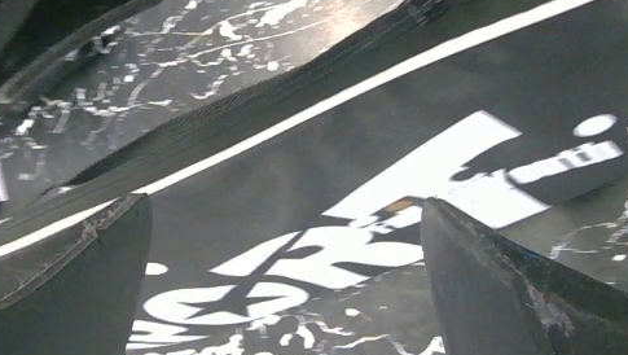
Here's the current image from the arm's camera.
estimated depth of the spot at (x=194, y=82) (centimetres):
47.0
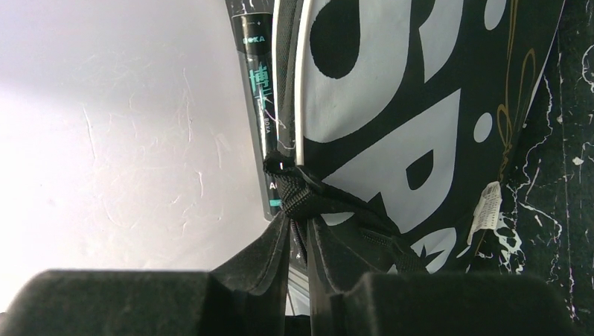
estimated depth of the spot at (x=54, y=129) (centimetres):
60.6
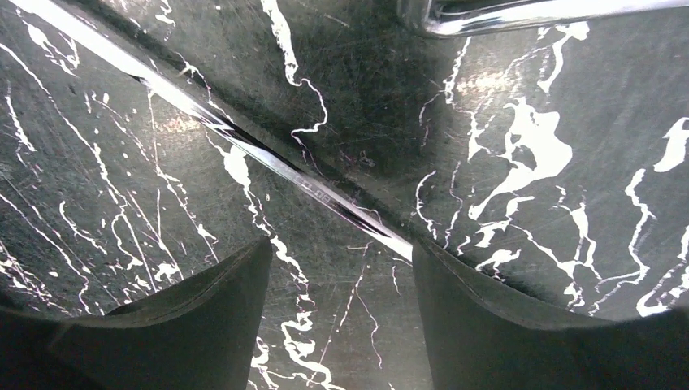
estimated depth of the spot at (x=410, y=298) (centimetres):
20.5
